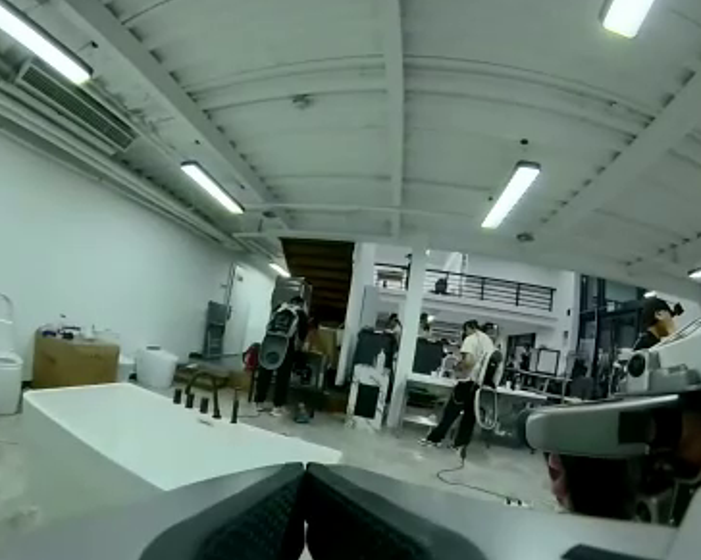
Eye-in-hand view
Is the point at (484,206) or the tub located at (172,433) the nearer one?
tub located at (172,433)
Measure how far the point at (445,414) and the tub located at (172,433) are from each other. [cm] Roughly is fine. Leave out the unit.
304
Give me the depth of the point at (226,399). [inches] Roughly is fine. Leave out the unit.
143
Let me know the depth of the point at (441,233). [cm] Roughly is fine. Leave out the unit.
442
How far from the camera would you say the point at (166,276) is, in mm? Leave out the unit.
4104
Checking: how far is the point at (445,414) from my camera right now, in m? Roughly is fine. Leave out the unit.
3.19
